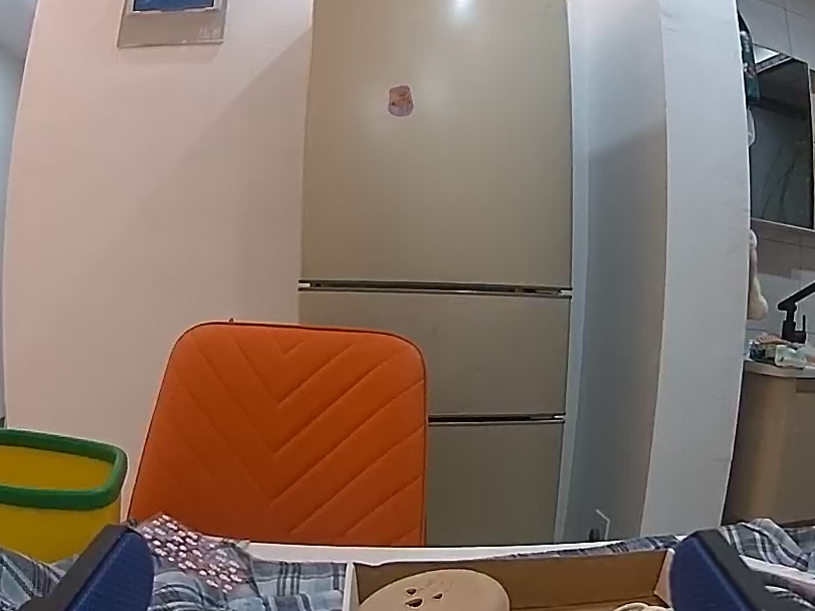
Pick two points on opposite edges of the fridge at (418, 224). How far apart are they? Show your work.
True span ≈ 50.9 cm
Edge pixels: (302, 220), (571, 230)
Span in pixels = √((571 - 302)² + (230 - 220)²) = 269 px
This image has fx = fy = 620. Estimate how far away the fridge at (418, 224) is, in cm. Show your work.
Distance from the camera = focal length · true span / span in pixels = 620 · 50.9 / 269 = 117.3 cm
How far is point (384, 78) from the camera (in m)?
1.079
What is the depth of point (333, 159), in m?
1.085
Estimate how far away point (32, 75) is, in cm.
144.6
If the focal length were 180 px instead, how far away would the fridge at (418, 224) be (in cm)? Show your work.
Distance from the camera = focal length · true span / span in pixels = 180 · 50.9 / 269 = 34.1 cm
